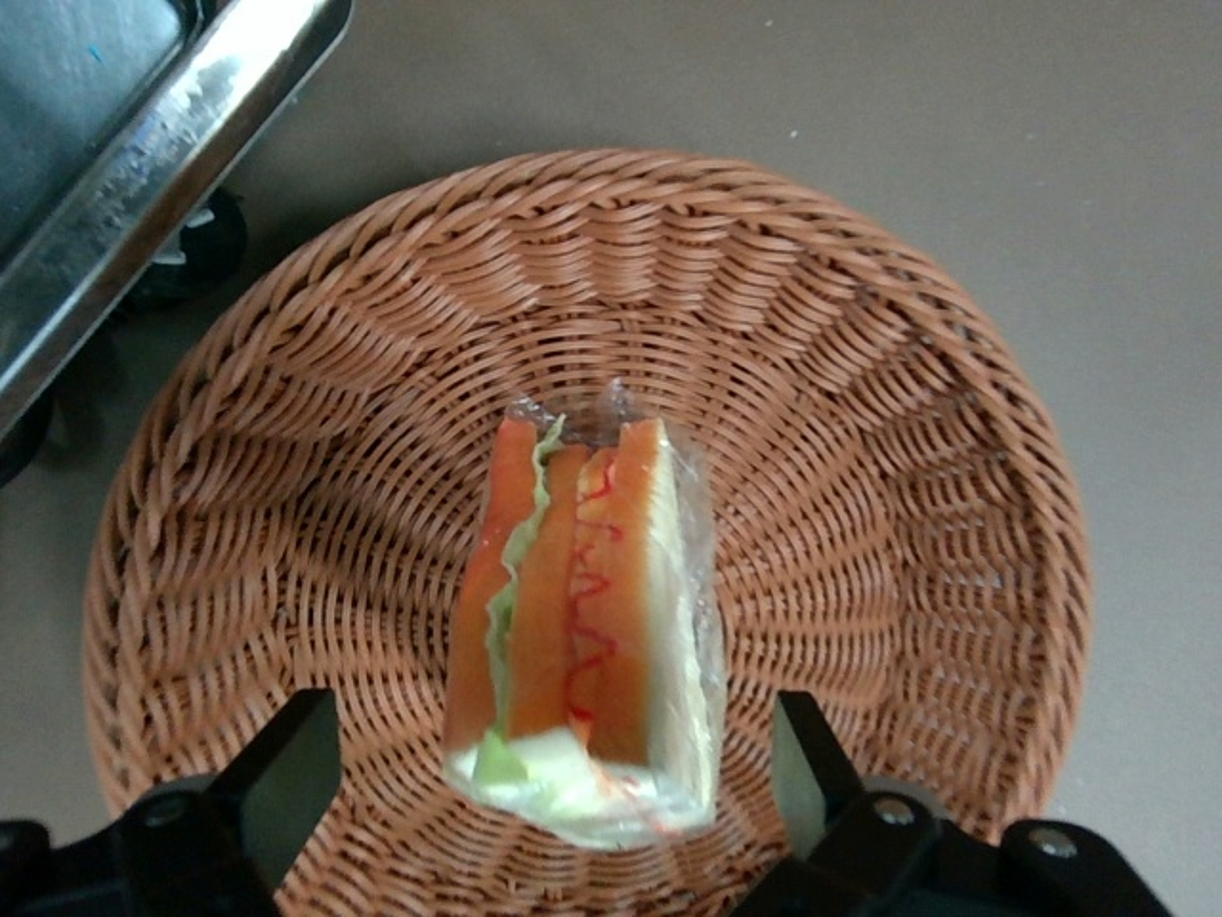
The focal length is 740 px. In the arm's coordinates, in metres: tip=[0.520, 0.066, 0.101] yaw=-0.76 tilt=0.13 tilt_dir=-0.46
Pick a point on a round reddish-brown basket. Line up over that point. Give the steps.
Round reddish-brown basket: at (291, 520)
Going straight down, the gripper lands at: (561, 705)
Gap right in the picture ≈ -0.081 m
Gap up in the picture ≈ 0.028 m
Picture right, in the arm's axes = (cos(yaw), sin(yaw)) = (cos(-0.76), sin(-0.76)) = (0.725, -0.689)
Picture up, in the arm's axes = (-sin(yaw), cos(yaw)) = (0.689, 0.725)
Move = gap right · picture right + gap up · picture up = -0.081 · (0.725, -0.689) + 0.028 · (0.689, 0.725) = (-0.039, 0.076) m
Goal = tip + move = (0.520, 0.066) + (-0.039, 0.076) = (0.481, 0.142) m
Length of the move = √((-0.039)² + 0.076²) = 0.085 m
Already lined up (within 0.02 m)? 0.085 ≥ 0.02, so no
